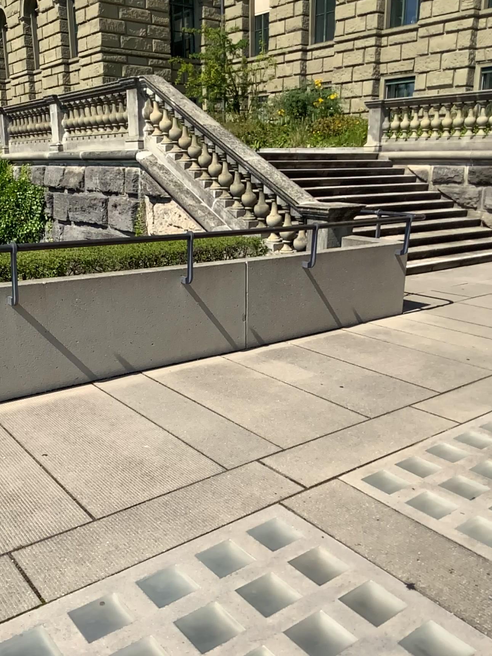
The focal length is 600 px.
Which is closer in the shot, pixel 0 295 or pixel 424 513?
pixel 424 513

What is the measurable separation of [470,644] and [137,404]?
257cm

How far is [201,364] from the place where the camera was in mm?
4837

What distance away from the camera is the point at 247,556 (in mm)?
2439

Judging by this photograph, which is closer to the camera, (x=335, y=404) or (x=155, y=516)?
(x=155, y=516)

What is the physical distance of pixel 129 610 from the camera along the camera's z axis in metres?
2.14

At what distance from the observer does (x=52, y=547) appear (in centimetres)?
249

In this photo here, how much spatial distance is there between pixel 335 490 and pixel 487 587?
2.80ft

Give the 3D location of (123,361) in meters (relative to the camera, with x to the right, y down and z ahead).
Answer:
(-0.92, 0.25, 4.56)

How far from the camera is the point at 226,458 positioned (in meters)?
3.30

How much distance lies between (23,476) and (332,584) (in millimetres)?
1664

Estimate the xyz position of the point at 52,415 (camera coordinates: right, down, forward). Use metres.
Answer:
(-1.22, 0.55, 3.80)

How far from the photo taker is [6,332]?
396 cm

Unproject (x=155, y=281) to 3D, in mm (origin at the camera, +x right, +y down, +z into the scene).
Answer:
(-701, -359, 4670)

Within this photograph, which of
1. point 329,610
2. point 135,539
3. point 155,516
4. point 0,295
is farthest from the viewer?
point 0,295

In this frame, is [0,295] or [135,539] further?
[0,295]

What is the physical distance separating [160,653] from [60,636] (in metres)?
0.35

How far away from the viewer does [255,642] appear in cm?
201

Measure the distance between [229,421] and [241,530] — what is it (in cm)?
120

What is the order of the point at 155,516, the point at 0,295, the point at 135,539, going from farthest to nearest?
the point at 0,295 → the point at 155,516 → the point at 135,539

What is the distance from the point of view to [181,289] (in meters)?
4.81

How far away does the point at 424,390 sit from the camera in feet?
13.9

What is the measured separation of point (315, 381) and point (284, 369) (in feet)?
1.11
